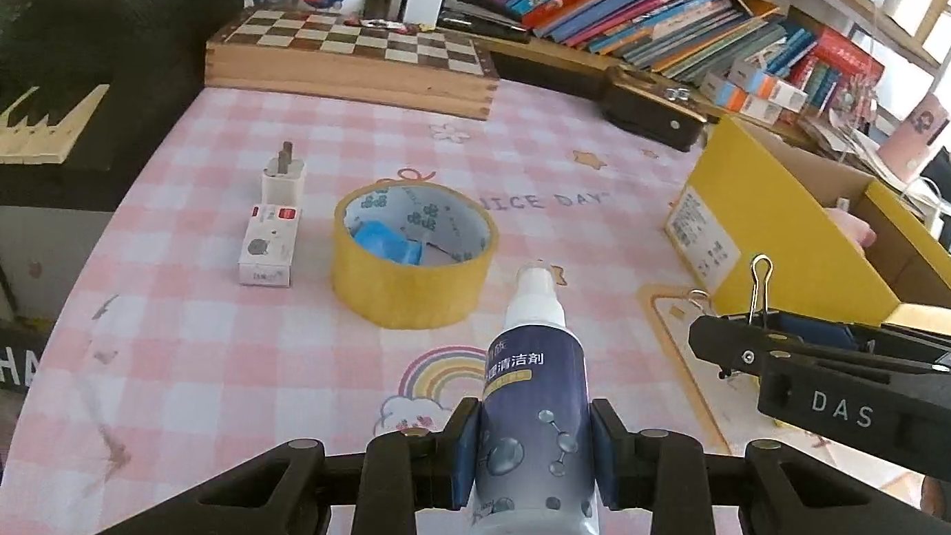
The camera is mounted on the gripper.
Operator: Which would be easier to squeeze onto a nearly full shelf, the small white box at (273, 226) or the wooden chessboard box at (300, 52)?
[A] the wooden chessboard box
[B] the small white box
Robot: [B] the small white box
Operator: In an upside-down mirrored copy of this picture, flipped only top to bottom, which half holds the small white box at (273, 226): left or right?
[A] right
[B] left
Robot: [B] left
